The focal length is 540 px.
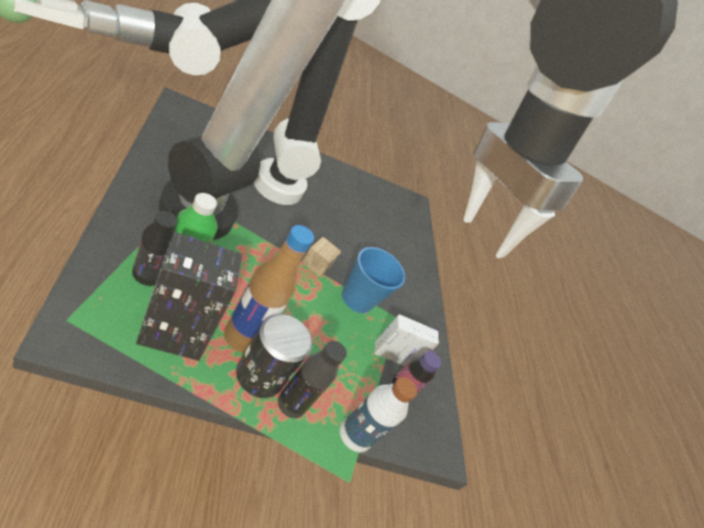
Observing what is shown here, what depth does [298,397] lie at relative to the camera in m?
0.724

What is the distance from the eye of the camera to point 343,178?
121.7cm

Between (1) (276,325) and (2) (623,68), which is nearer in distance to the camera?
(2) (623,68)

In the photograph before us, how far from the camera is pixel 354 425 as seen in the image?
2.465ft

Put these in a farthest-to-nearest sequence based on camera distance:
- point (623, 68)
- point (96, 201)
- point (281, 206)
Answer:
point (96, 201)
point (281, 206)
point (623, 68)

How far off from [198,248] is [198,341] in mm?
137

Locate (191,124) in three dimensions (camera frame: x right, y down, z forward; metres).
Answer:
(-0.329, -0.286, 1.089)

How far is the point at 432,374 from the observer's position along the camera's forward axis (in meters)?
0.847

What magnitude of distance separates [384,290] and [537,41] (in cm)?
49.0

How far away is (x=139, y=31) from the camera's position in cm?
80.4

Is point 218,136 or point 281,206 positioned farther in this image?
point 281,206

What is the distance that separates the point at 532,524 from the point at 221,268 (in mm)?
1464

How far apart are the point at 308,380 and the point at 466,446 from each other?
1.212 m

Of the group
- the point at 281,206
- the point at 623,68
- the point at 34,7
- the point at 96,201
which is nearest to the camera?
the point at 623,68

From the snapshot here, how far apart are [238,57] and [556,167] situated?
246.5 centimetres

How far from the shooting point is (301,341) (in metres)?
0.713

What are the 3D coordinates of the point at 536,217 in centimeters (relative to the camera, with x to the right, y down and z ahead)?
(18.9, -4.8, 57.3)

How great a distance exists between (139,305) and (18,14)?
0.437 m

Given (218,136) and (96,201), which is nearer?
(218,136)

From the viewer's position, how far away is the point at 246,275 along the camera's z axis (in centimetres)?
89.3

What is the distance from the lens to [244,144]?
785mm

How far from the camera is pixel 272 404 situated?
759 millimetres

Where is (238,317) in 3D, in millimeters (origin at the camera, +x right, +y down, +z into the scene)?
(-161, 75, 752)
